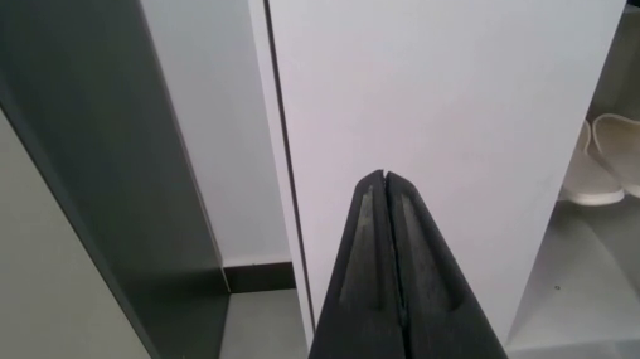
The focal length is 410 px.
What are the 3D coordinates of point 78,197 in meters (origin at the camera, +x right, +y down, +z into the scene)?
(-0.249, 0.019, 0.446)

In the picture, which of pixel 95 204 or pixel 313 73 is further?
pixel 95 204

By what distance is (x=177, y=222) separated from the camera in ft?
2.286

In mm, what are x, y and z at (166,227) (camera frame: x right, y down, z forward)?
(-236, 75, 656)

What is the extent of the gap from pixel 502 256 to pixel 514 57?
0.251m

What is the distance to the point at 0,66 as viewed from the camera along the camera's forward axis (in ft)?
1.186

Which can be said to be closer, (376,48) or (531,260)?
(376,48)

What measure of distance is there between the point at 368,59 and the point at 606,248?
682mm

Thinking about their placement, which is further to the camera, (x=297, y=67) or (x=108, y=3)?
(x=108, y=3)

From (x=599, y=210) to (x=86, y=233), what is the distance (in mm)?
854

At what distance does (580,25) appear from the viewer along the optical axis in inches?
13.05

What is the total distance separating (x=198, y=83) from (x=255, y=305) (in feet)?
1.636

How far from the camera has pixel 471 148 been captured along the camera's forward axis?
0.400 m

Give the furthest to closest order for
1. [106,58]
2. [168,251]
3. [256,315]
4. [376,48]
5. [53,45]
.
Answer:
1. [256,315]
2. [168,251]
3. [106,58]
4. [53,45]
5. [376,48]

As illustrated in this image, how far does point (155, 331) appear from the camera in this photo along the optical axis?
1.921 ft

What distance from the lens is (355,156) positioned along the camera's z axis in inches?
15.90

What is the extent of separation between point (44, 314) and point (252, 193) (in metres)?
0.387

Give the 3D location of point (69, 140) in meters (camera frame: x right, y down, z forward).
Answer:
(-0.252, -0.039, 0.440)

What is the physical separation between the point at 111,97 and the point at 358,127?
1.066 ft

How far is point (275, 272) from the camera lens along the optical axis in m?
0.930

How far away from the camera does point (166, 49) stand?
65.9cm

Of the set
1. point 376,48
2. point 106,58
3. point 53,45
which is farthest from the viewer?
point 106,58

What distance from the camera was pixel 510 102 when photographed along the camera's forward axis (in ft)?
1.219
